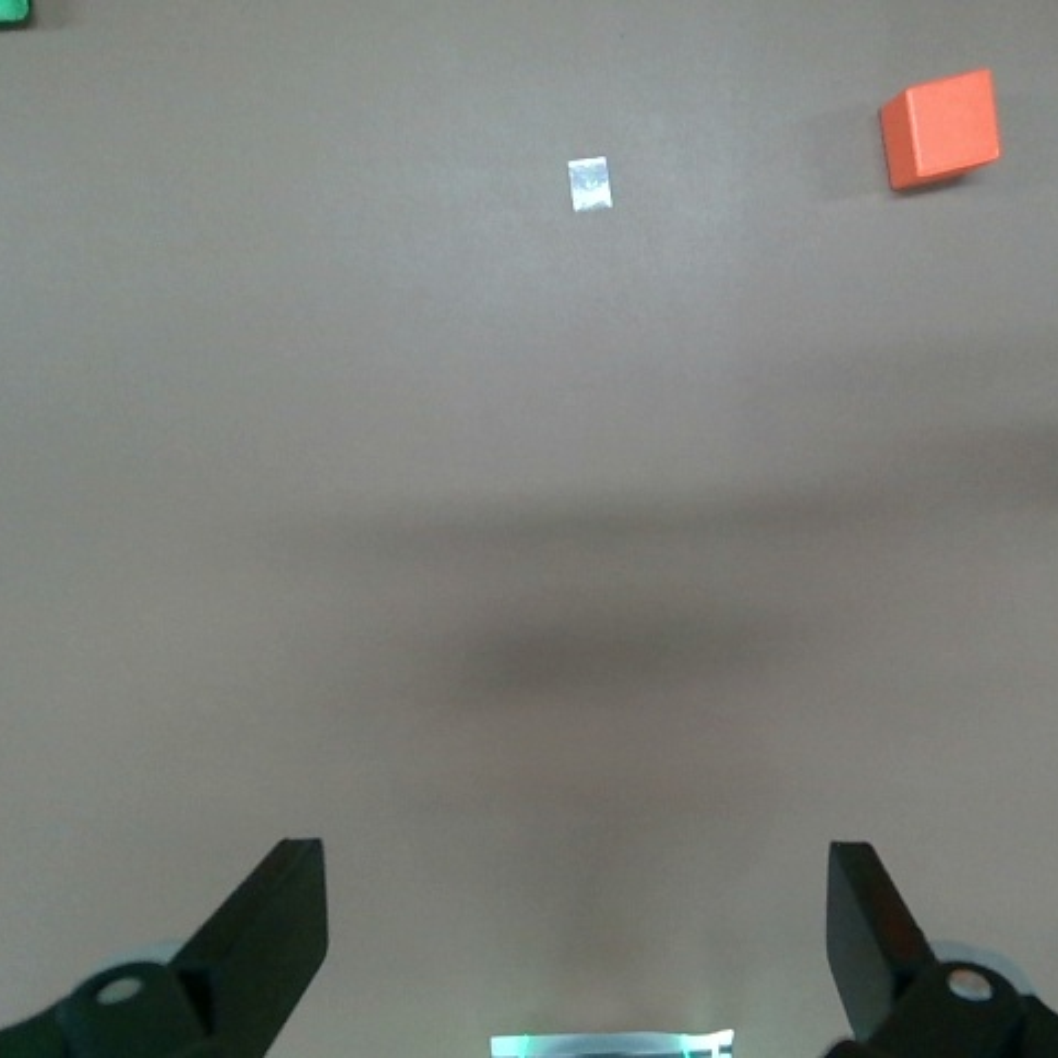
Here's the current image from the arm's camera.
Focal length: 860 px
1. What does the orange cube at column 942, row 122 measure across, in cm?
6.1 centimeters.
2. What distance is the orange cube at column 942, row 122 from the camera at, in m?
0.481 meters.
